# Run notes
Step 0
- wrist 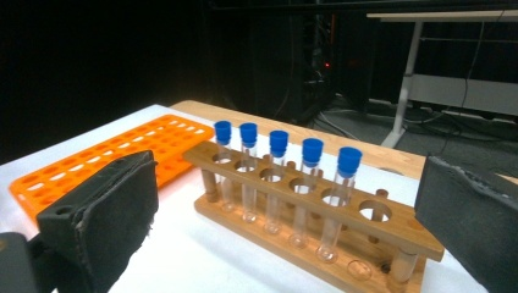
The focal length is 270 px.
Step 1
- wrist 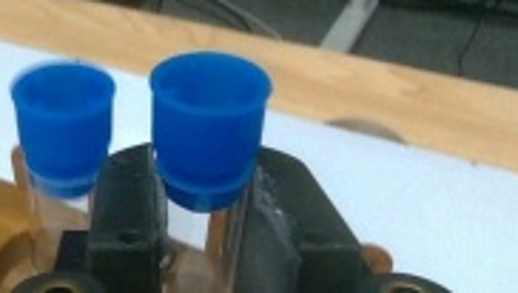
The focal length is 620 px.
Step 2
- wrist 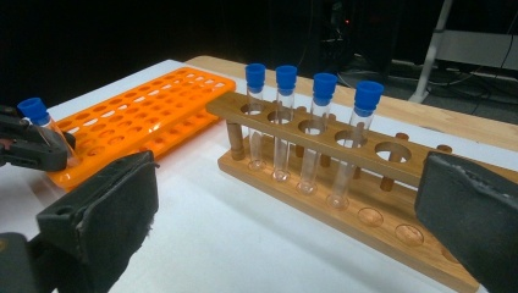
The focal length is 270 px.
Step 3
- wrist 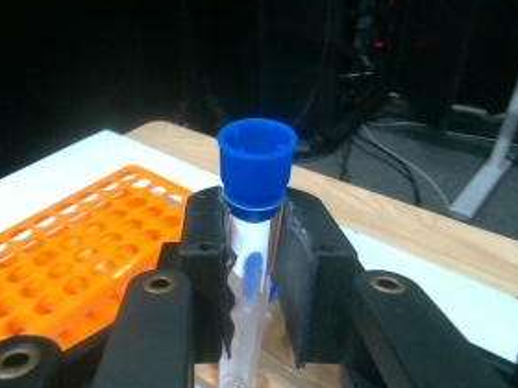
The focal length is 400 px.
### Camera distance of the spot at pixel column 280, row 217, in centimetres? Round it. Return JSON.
{"estimate_cm": 9}

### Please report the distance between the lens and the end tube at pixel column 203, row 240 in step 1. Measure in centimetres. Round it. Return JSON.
{"estimate_cm": 8}

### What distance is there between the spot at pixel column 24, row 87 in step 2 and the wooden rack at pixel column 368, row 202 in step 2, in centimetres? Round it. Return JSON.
{"estimate_cm": 117}

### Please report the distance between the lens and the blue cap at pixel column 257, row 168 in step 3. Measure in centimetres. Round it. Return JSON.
{"estimate_cm": 7}

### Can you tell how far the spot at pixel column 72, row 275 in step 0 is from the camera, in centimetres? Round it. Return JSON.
{"estimate_cm": 6}

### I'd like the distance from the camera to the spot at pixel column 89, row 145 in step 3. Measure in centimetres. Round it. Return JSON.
{"estimate_cm": 54}

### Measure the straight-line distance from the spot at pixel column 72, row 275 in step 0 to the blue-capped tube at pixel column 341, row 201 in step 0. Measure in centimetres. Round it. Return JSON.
{"estimate_cm": 18}

